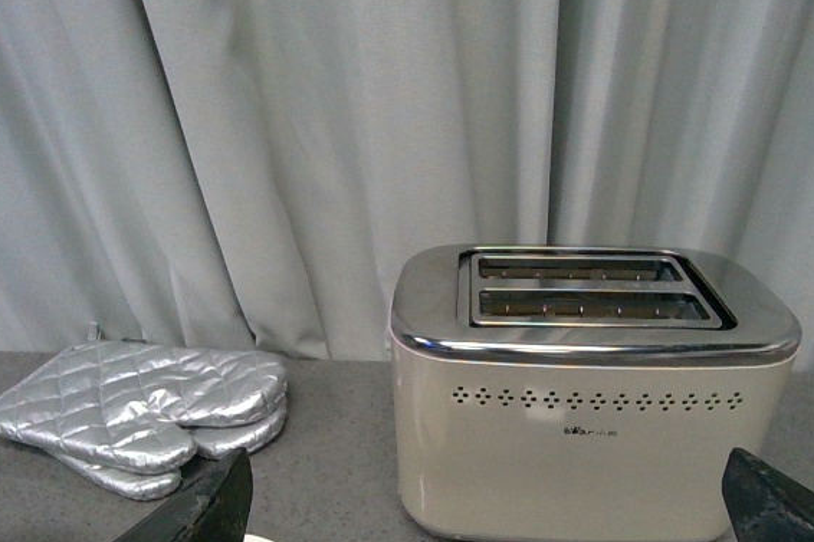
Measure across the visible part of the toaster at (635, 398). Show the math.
True size ≈ 23.2 cm
Endpoints: (394, 395), (777, 401)
Apparent size = √((777 - 394)² + (401 - 395)²) = 383 px
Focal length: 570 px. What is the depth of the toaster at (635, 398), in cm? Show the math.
Distance from the camera = focal length × true size / apparent size = 570 × 23.2 / 383 = 34.5 cm
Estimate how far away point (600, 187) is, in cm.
54.7
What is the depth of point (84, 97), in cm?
50.6
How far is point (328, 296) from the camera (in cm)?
62.7
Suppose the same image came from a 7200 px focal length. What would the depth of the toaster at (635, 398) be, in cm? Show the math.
Distance from the camera = focal length × true size / apparent size = 7200 × 23.2 / 383 = 436.1 cm
